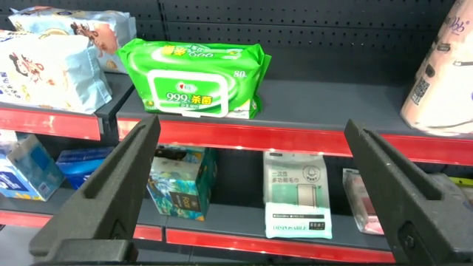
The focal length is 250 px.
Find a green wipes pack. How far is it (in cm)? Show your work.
Pixel: (196, 80)
Edge pixels: (129, 76), (260, 82)
Apparent size = √((260 - 129)² + (82 - 76)²) = 131 px
Physical size ≈ 18.4 cm
Distance from the camera = focal length · physical size / apparent size = 250 · 18.4 / 131 = 35.1 cm
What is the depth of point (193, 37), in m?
0.59
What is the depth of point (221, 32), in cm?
57.7
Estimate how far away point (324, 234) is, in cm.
63.1
